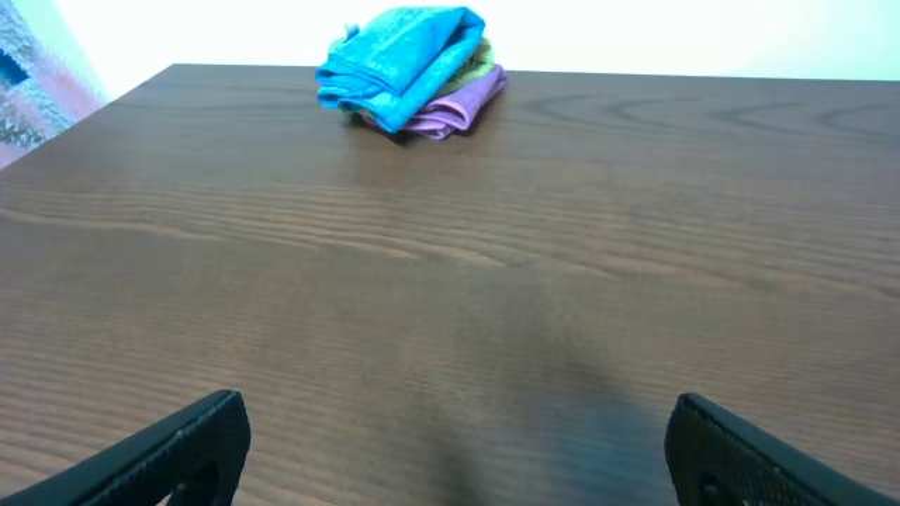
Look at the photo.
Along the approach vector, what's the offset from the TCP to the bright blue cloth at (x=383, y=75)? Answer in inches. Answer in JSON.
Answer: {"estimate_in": 13.7}
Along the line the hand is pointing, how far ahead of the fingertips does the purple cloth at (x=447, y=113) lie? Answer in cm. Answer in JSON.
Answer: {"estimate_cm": 38.6}
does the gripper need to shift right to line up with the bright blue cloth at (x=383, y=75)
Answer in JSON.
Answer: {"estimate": false}
